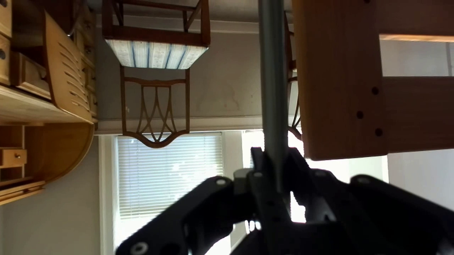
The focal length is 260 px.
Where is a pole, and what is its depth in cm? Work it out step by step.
Position in the image: (273, 66)
Edge pixels: (261, 96), (286, 96)
Span in pixels = 286 − 261 = 25 px
Physical span ≈ 1.4 cm
Depth = focal length × physical span ÷ span in pixels = 260 × 1.4 ÷ 25 = 14.6 cm
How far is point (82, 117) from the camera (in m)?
1.031
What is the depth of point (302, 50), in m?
0.378
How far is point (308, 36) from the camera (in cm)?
37.5
